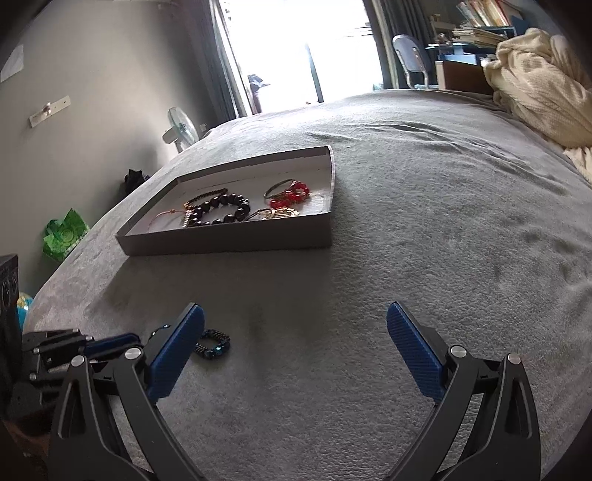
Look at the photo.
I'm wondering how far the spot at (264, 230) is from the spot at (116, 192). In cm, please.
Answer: ~167.6 centimetres
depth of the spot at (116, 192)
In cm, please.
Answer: ~125.3 centimetres
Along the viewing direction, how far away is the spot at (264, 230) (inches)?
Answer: ~7.8 inches
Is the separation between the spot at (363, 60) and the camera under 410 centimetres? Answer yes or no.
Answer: yes
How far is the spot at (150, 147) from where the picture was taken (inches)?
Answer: ~59.7 inches
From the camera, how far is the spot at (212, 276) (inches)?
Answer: ~8.1 inches
